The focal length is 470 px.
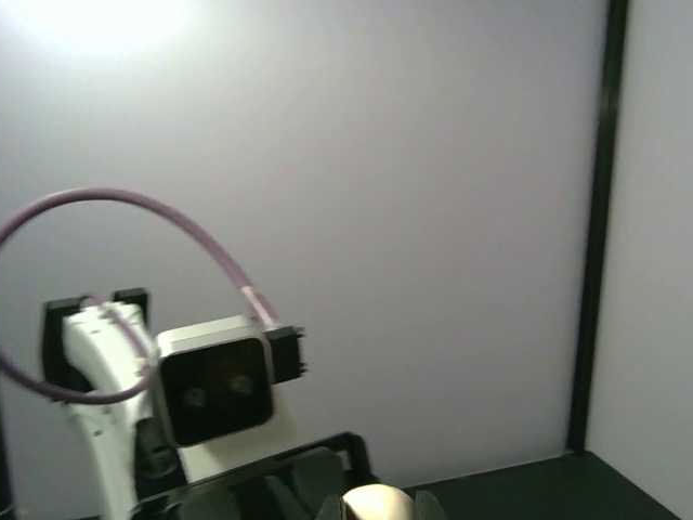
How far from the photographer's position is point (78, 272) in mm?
671

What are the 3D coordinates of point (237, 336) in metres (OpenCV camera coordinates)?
(-0.043, 0.030, 0.187)

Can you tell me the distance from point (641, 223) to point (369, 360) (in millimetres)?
524

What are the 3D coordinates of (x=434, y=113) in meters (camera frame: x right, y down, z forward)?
(0.144, -0.238, 0.754)

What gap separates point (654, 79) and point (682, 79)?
0.173ft

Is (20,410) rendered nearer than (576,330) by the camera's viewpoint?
Yes

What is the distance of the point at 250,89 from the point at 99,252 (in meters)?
0.32

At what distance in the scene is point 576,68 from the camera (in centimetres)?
80.6

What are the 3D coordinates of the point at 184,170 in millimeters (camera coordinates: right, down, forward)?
(-229, -127, 679)

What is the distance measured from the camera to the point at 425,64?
736 mm

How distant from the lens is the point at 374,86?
72.2cm

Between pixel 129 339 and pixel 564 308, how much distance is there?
0.77 metres

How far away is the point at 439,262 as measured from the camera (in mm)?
801

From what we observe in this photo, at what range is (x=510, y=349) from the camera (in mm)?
870

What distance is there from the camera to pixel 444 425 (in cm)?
85.6

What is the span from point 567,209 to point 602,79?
0.24 meters

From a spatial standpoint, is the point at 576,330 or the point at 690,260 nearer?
the point at 690,260

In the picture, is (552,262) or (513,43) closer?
(513,43)

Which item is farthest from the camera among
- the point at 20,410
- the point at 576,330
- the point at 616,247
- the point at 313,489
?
the point at 576,330

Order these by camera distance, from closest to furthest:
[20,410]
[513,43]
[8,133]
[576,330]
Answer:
[8,133], [20,410], [513,43], [576,330]

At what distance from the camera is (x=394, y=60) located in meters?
0.72

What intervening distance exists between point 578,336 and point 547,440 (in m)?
0.22

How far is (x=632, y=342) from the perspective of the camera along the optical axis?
80.8cm
